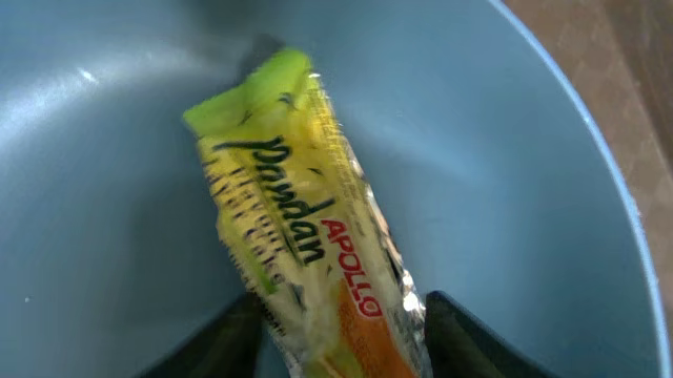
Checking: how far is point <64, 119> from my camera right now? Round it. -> 0.10 m
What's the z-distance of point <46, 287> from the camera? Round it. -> 0.10 m
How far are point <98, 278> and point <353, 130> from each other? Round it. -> 0.09 m
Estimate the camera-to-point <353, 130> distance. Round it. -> 0.11 m
